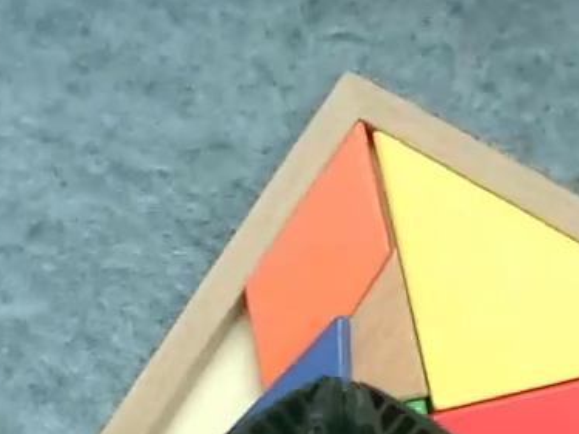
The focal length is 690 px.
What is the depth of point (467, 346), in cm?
15.6
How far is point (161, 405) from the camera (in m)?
0.161
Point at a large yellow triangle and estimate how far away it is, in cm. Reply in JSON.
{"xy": [521, 308], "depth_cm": 15.7}
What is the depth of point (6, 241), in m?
0.183
